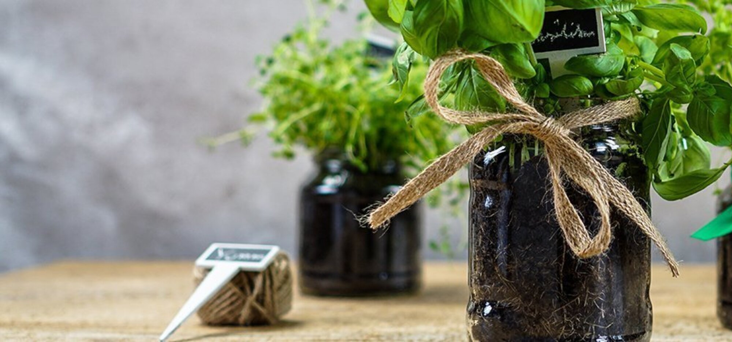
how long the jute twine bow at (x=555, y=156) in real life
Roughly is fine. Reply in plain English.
The length of the jute twine bow at (x=555, y=156) is about 6 inches.
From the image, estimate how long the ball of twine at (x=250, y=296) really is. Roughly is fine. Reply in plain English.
The overall length of the ball of twine at (x=250, y=296) works out to 3 inches.
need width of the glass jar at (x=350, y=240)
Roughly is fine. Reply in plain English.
For the glass jar at (x=350, y=240), the width is 4 inches.
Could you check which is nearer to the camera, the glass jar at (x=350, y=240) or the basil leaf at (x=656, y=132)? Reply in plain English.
Depth-wise, of the glass jar at (x=350, y=240) and the basil leaf at (x=656, y=132), the nearer is the basil leaf.
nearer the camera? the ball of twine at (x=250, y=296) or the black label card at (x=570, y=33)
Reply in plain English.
Of the ball of twine at (x=250, y=296) and the black label card at (x=570, y=33), the shallower in depth is the black label card.
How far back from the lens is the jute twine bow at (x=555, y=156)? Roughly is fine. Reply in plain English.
The jute twine bow at (x=555, y=156) has a depth from the camera of 26 inches.
